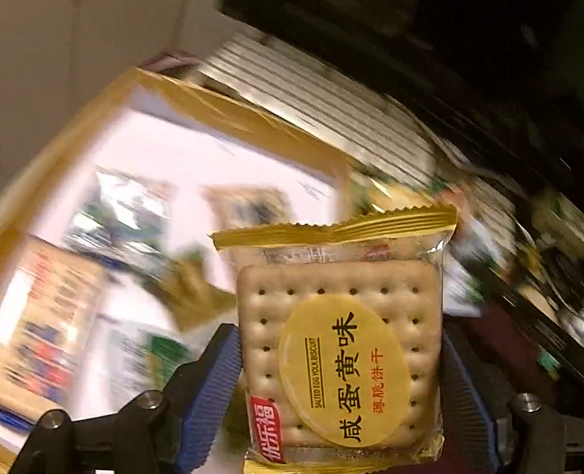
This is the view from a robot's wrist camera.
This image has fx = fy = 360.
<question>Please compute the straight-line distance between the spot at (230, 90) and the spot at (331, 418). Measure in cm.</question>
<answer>32.1</answer>
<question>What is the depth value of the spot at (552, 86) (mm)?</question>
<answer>321</answer>
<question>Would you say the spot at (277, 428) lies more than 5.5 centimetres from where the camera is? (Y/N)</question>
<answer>Y</answer>
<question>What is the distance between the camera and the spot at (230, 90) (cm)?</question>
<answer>33.7</answer>
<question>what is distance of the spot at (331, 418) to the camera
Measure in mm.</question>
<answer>101</answer>
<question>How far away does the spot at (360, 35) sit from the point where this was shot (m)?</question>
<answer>0.368</answer>
